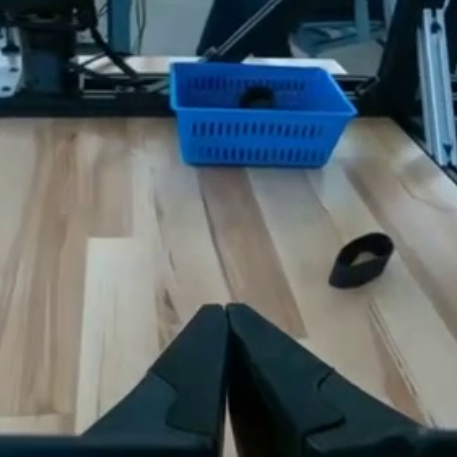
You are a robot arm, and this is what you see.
3.2 in: is the blue basket wider than that?
1. No
2. Yes
Answer: 2. Yes
